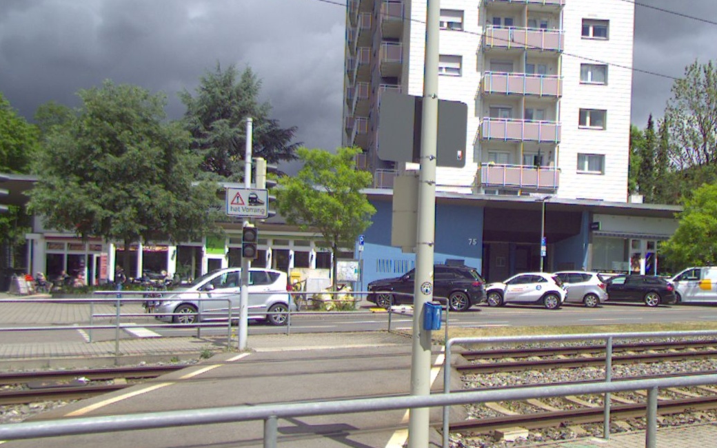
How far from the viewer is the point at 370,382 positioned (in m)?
8.50

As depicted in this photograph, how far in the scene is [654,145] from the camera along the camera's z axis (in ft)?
209

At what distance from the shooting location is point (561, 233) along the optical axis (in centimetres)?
4169

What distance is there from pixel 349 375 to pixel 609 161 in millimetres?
38541

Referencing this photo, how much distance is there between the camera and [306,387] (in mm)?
7974

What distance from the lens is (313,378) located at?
877cm

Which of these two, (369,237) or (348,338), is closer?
(348,338)

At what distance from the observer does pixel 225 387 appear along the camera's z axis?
7939 millimetres

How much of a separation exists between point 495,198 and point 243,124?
29.5 m

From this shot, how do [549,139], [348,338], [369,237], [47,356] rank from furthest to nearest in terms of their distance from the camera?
[549,139] → [369,237] → [348,338] → [47,356]

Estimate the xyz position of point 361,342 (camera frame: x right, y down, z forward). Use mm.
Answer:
(59, 2208, 12978)

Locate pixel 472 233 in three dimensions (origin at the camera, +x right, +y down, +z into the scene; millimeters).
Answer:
(6629, 573, 39285)

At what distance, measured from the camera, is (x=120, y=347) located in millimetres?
11542

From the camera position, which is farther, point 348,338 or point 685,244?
point 685,244

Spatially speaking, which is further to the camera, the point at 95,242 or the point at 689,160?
the point at 689,160

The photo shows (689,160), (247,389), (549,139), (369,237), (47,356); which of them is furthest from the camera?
(689,160)

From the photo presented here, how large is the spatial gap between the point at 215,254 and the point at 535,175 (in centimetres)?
2146

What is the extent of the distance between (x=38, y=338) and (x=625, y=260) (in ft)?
115

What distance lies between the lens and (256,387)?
313 inches

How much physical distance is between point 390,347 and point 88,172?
21104 mm

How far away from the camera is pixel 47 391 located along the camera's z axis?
8.32 m

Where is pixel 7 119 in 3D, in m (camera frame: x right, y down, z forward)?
(-24.22, -6.89, 47.86)

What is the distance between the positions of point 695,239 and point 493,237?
1439cm
